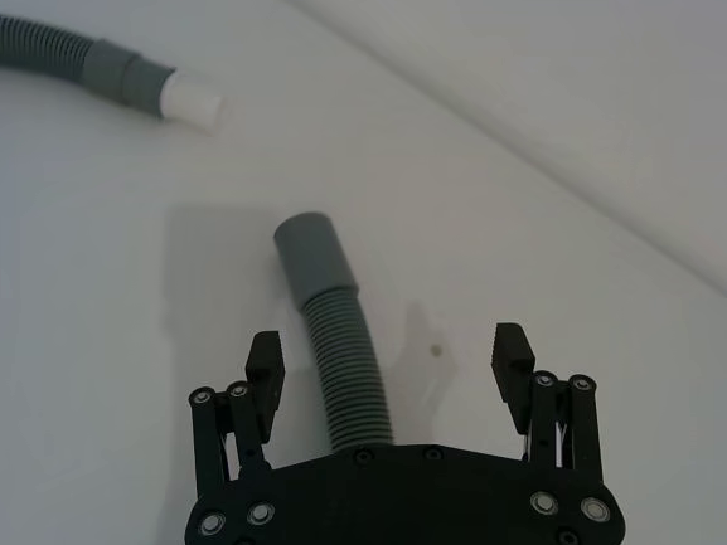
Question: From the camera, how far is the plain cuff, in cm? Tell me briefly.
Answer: Estimated at 19.9 cm.

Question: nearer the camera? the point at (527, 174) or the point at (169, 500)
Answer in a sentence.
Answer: The point at (169, 500) is the nearer one.

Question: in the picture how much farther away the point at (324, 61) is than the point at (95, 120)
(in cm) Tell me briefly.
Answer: By about 6.3 cm.

